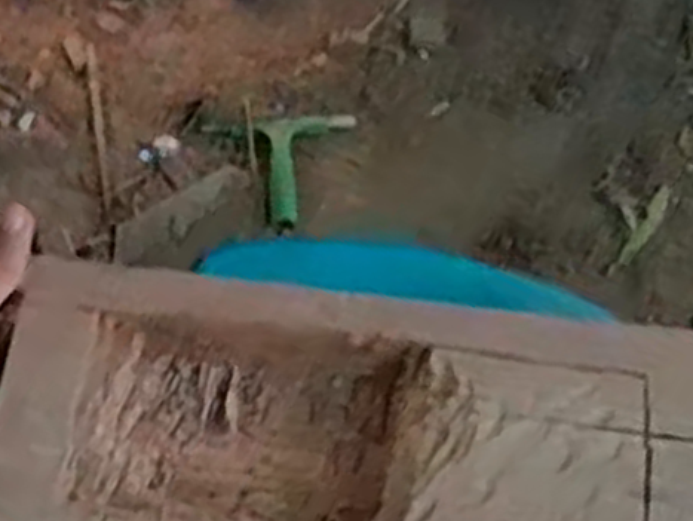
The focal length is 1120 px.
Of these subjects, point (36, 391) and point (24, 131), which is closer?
point (36, 391)

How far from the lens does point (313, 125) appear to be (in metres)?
1.157

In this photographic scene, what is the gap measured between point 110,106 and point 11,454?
765mm

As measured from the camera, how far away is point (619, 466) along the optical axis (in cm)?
43.5

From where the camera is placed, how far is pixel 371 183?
1.129m

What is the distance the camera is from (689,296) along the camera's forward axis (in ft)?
3.542

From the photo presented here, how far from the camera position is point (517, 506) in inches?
16.76

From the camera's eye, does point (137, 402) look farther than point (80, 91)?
No

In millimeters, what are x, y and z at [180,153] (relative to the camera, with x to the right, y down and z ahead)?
(-166, -106, 1133)

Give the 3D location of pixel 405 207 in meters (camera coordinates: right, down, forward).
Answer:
(0.059, -0.052, 1.119)

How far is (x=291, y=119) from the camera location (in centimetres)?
115.6

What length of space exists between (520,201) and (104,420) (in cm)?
73.2

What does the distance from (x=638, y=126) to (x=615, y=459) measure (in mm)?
790

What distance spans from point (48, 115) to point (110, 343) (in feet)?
2.411

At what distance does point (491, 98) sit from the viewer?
1.189 m

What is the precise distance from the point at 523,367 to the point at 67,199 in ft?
2.403

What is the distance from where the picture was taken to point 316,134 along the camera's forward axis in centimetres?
115.3

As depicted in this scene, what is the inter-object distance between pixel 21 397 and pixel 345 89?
0.776m

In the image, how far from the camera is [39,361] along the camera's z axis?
1.498 ft

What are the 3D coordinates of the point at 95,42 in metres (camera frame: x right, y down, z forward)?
(-0.263, -0.228, 1.198)
